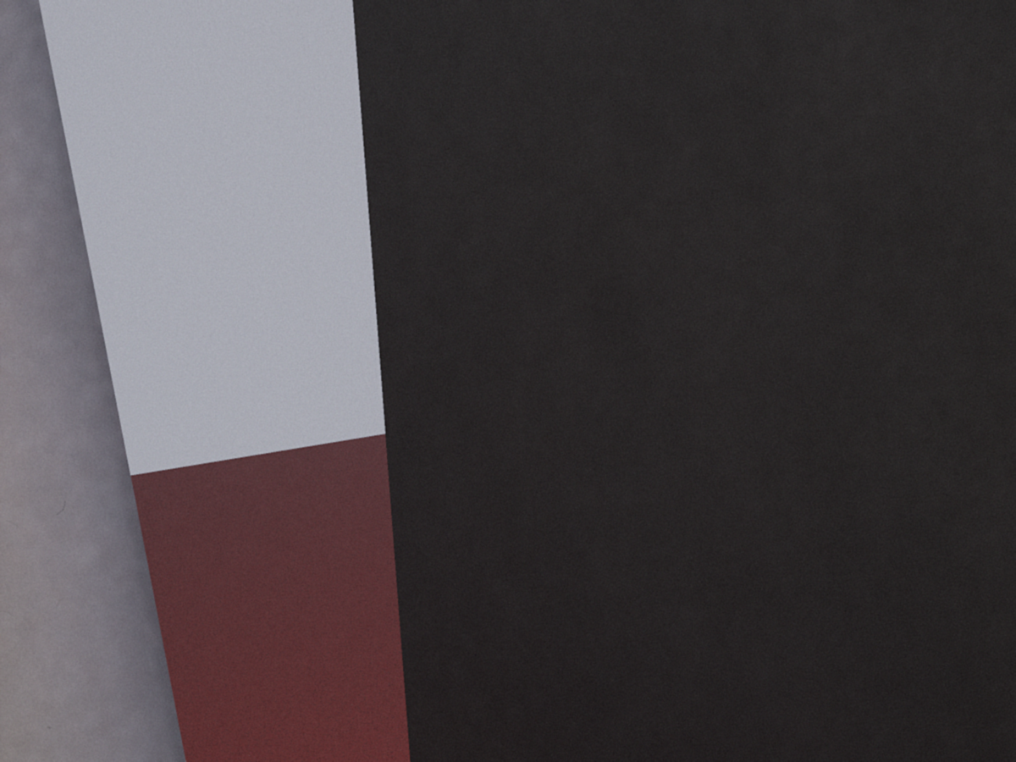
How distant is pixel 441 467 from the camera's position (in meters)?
0.942

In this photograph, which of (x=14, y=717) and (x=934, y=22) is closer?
(x=14, y=717)

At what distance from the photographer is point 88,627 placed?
1.309 feet

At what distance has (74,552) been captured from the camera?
39.7 centimetres

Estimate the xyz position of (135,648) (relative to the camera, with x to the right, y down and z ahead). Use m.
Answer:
(-0.088, 0.064, 0.409)

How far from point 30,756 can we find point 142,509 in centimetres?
448.0

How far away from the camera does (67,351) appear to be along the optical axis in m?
0.399

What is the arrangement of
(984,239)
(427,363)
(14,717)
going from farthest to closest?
(427,363)
(984,239)
(14,717)

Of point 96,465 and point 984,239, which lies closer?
point 96,465

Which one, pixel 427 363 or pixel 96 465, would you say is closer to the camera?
pixel 96 465

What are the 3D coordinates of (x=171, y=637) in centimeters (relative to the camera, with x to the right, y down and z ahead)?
(-71.2, 54.4, 365.1)

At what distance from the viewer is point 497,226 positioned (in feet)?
2.762

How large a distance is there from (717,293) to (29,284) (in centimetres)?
34.5

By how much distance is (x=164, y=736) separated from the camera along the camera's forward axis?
415 millimetres

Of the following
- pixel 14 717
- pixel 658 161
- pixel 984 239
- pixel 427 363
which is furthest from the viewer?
pixel 427 363

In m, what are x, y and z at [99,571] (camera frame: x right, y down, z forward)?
(-0.095, 0.044, 0.401)

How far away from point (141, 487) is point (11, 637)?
4.749 metres

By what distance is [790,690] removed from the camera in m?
0.672

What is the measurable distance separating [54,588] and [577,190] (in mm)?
418

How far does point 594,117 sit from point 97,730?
41.8 cm

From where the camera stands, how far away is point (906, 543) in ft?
1.956

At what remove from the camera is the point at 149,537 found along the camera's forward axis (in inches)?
176.19
